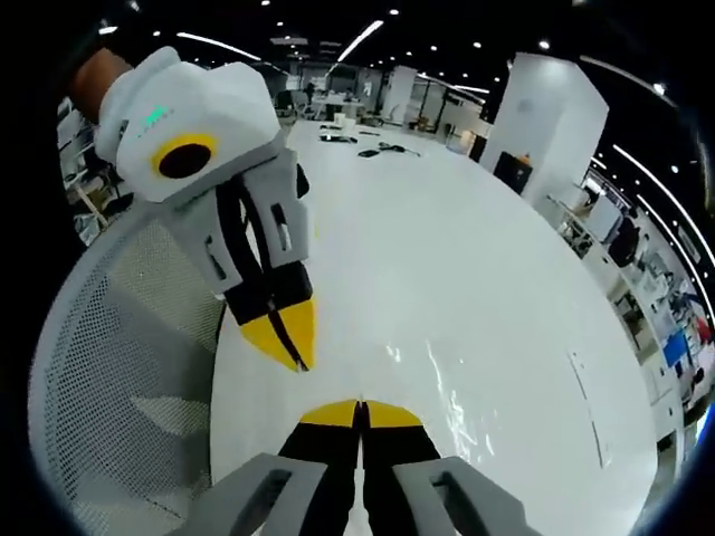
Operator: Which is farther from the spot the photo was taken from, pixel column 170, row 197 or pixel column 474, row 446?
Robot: Pixel column 474, row 446 is the farther one.
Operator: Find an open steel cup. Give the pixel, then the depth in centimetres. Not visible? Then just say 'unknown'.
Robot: unknown
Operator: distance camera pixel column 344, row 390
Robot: I'd estimate 23.2 cm.
